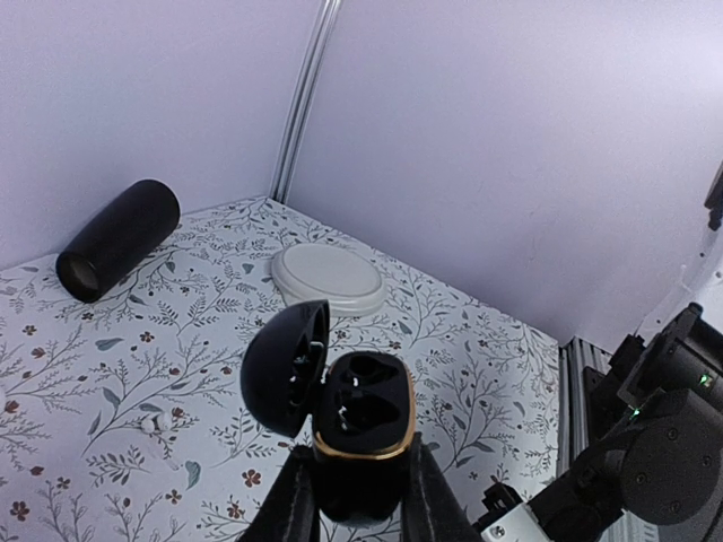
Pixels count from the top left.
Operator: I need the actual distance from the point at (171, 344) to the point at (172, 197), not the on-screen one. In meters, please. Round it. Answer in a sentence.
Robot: The direct distance between the point at (171, 344) and the point at (172, 197) works out to 0.24 m.
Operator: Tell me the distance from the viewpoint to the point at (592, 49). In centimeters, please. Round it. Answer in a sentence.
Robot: The z-distance from the camera to the point at (592, 49) is 52 cm.
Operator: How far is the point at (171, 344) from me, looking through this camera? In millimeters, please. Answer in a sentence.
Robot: The estimated depth of the point at (171, 344) from the camera is 382 mm.
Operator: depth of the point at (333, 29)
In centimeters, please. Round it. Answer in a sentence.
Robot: From the lens, the point at (333, 29) is about 73 cm away.
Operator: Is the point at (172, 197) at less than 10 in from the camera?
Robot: no
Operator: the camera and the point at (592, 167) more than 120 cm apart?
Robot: no
